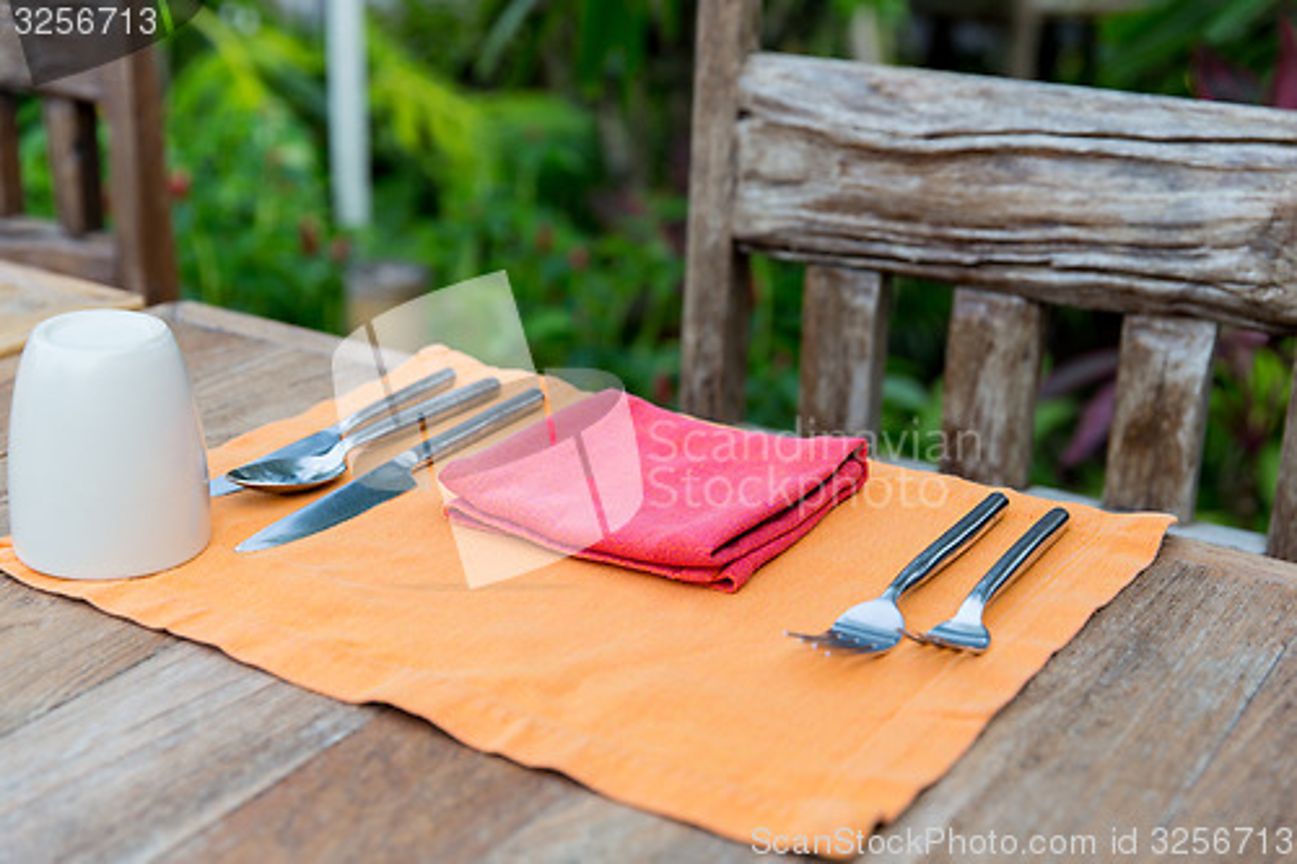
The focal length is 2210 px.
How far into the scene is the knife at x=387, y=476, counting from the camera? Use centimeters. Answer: approx. 103cm
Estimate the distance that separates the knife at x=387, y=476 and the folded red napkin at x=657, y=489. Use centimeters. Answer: approx. 13cm
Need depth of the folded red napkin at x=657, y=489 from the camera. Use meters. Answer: approx. 1.00m
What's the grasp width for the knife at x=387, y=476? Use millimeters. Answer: approx. 16mm
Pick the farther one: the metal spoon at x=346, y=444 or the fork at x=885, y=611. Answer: the metal spoon
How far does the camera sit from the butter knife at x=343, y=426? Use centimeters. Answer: approx. 108cm
